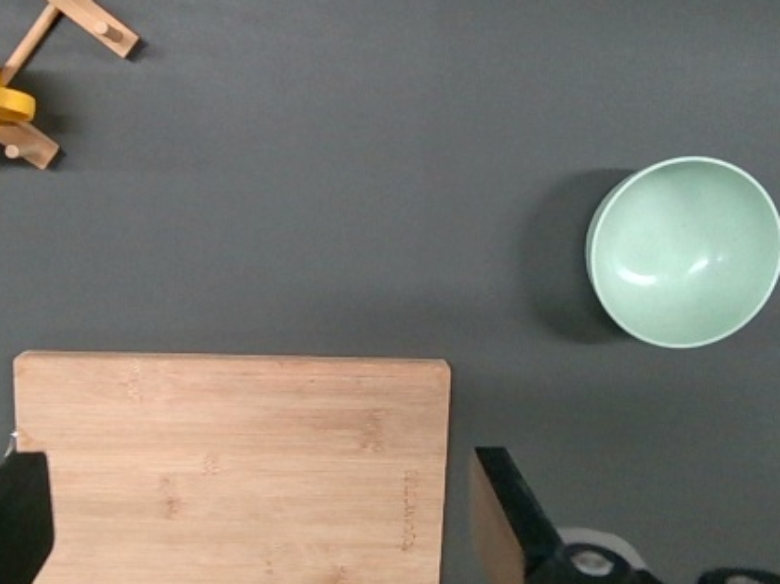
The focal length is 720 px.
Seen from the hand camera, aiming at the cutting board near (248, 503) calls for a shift down.
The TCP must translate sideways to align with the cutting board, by 4 cm to the left.
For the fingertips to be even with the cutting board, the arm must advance 38 cm.
